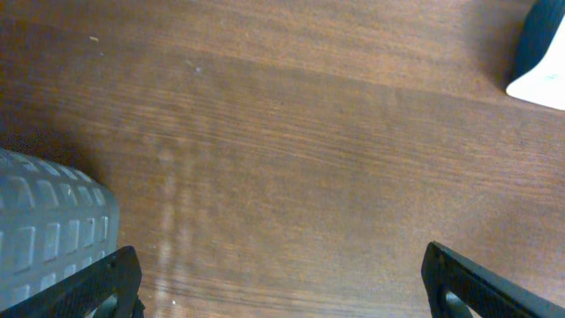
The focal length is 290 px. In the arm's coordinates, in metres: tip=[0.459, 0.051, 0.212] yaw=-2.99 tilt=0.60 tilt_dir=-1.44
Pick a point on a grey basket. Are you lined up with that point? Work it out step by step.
Grey basket: at (59, 212)
Going straight down, the gripper lands at: (279, 218)
Error right in the picture ≈ -0.160 m
Error up in the picture ≈ 0.009 m
Picture right, in the arm's axes = (cos(yaw), sin(yaw)) = (cos(-2.99), sin(-2.99)) = (-0.989, -0.151)
Picture up, in the arm's axes = (-sin(yaw), cos(yaw)) = (0.151, -0.989)
Move = error right × picture right + error up × picture up = -0.160 × (-0.989, -0.151) + 0.009 × (0.151, -0.989) = (0.160, 0.015) m
Target = tip + move = (0.459, 0.051) + (0.160, 0.015) = (0.619, 0.066) m
Distance to move = √(0.160² + 0.015²) = 0.161 m
Lined up (within 0.02 m)? 0.161 ≥ 0.02, so no
